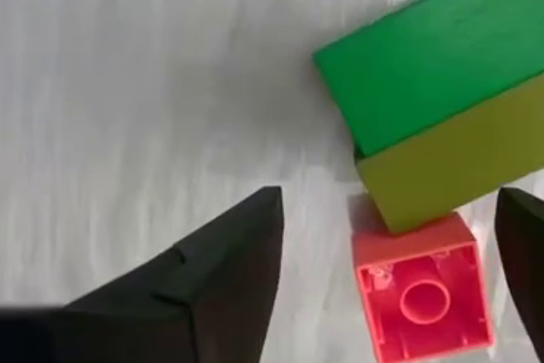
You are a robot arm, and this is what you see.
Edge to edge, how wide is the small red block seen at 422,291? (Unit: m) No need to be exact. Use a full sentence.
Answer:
A grasp on the small red block seen at 422,291 requires a jaw opening of about 0.03 metres.
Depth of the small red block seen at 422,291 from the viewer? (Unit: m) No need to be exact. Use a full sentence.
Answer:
The small red block seen at 422,291 lies at roughly 0.13 metres from the camera.
